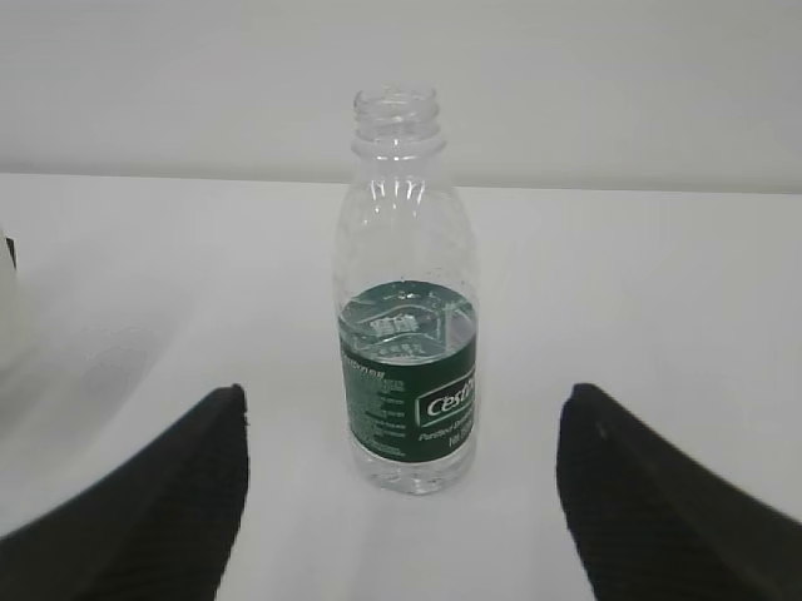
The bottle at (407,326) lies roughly 12.8 cm from the fingertips.
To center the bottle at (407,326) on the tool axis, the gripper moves 0.6 cm to the right and 4.7 cm down.
